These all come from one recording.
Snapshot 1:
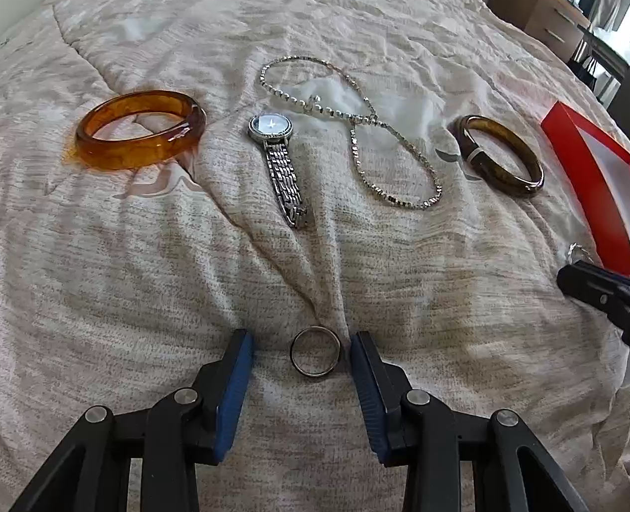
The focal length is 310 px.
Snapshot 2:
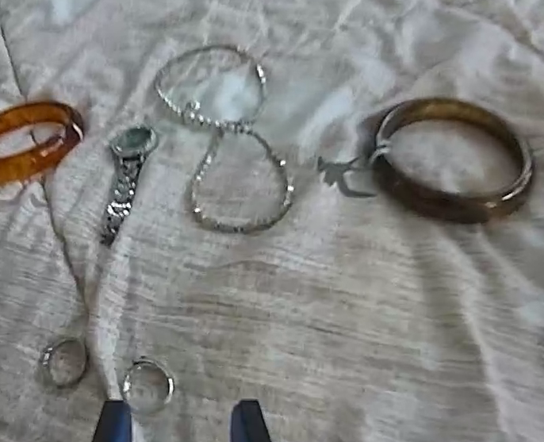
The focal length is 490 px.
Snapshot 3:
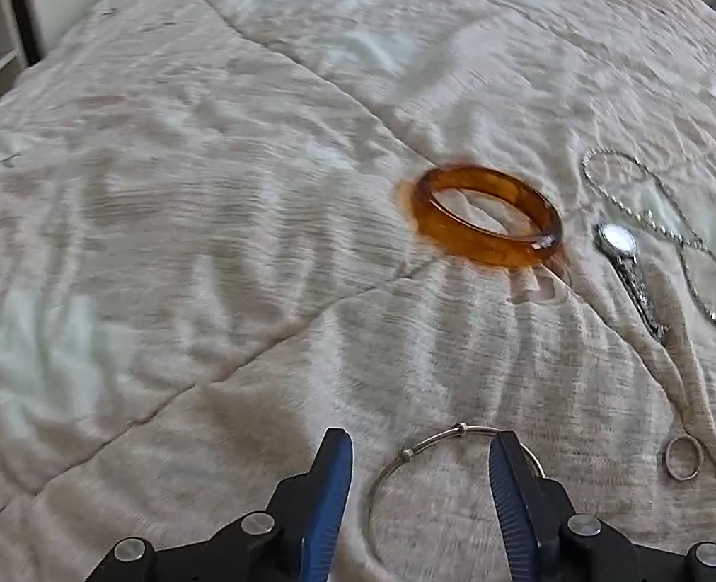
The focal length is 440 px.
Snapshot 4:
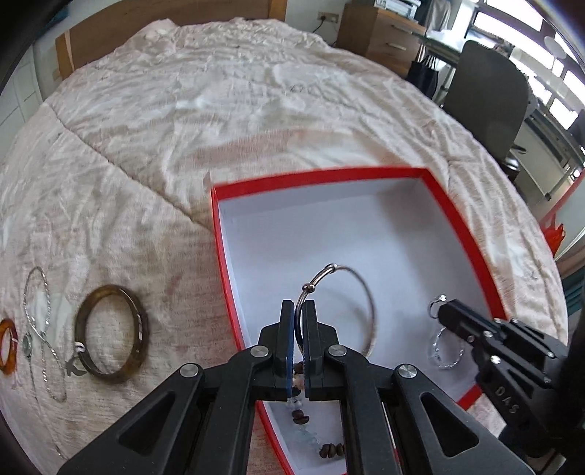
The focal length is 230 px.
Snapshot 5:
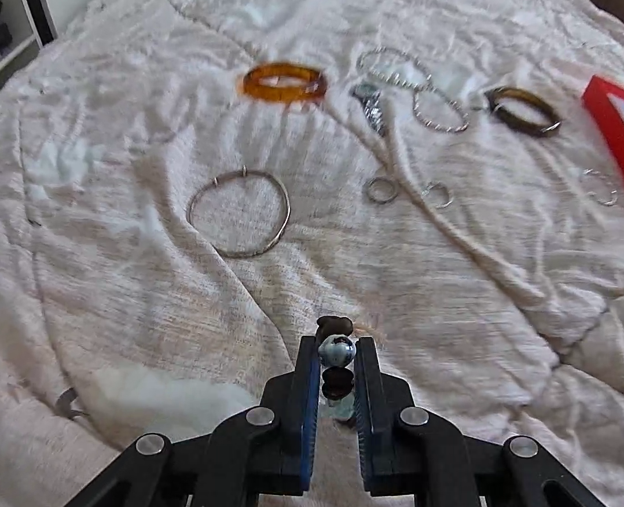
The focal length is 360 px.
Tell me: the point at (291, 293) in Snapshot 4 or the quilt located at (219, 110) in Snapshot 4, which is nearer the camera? the point at (291, 293) in Snapshot 4
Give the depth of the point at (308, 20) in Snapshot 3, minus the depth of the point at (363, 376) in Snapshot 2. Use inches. 9.1 inches
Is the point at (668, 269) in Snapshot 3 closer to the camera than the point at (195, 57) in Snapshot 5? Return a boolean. true
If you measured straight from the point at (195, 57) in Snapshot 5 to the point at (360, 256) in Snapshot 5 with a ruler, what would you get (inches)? approx. 12.0 inches
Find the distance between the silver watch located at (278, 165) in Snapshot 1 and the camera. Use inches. approx. 5.5 inches
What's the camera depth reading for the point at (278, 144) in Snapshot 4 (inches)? approx. 8.7 inches
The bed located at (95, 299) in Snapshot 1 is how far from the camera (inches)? approx. 3.8 inches
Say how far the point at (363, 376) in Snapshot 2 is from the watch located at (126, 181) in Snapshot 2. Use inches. approx. 5.5 inches
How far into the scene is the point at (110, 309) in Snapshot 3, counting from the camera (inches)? approx. 6.9 inches
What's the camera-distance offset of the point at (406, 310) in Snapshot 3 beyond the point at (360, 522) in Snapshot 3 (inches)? approx. 1.4 inches
